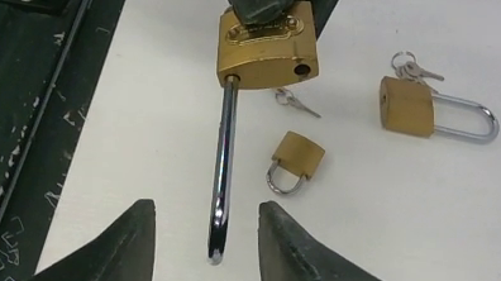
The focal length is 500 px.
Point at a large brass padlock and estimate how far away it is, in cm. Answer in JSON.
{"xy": [272, 55], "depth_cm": 14.4}
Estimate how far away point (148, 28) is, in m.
0.49
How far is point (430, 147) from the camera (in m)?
0.46
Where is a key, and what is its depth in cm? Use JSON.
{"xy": [289, 96], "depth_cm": 46.1}
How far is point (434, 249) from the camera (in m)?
0.40
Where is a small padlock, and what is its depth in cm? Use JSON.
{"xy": [297, 153], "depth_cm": 41.6}
